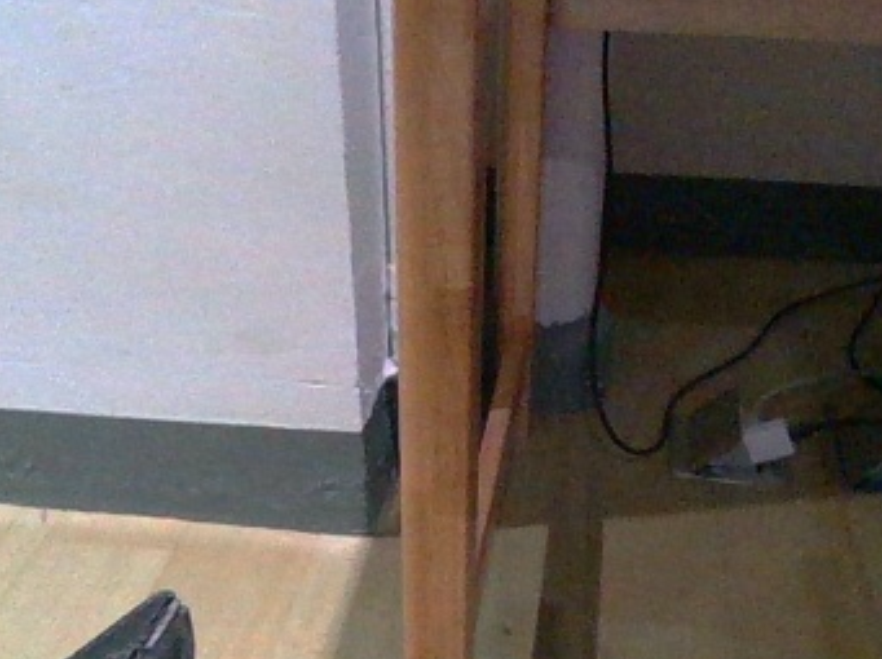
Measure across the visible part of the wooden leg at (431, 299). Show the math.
Physical size ~ 3.8 cm
Edge pixels: (399, 300), (479, 298)
Size in pixels = sqrt((479 - 399)**2 + (300 - 298)**2) = 80 px
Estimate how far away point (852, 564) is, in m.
0.908
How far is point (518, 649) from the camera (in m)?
0.807
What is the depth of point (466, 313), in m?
0.492
